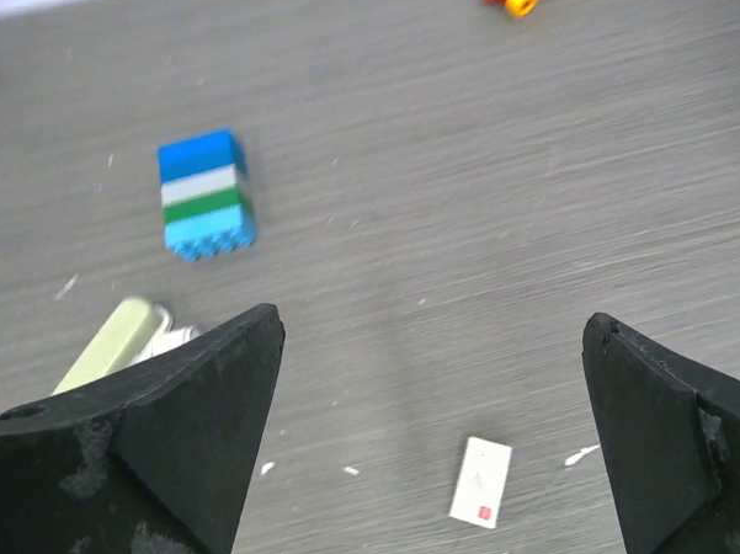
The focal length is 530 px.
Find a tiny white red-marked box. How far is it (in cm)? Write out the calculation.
Position in the image: (482, 481)
Edge pixels: (471, 523), (492, 442)
Size in pixels = √((492 − 471)² + (523 − 442)²) = 84 px
Real size ≈ 5.5 cm
Distance from the camera = focal length × real size ÷ size in pixels = 530 × 5.5 ÷ 84 = 34.7 cm
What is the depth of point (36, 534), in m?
0.062
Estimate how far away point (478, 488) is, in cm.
36.7
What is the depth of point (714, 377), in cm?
9.6
